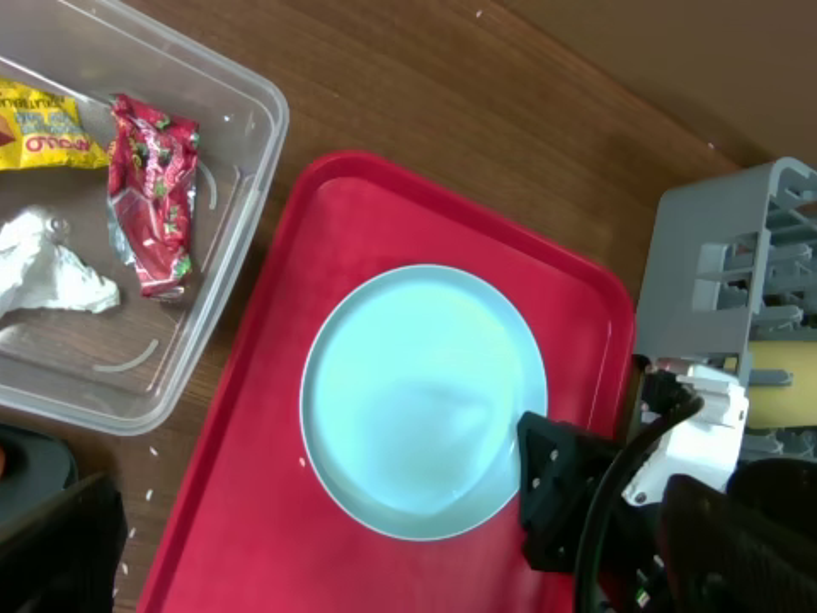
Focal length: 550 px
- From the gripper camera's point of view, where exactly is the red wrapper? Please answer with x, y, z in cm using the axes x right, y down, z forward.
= (-14.4, -9.6, 32.9)
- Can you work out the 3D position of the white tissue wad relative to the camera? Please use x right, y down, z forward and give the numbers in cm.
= (-20.2, -1.9, 29.9)
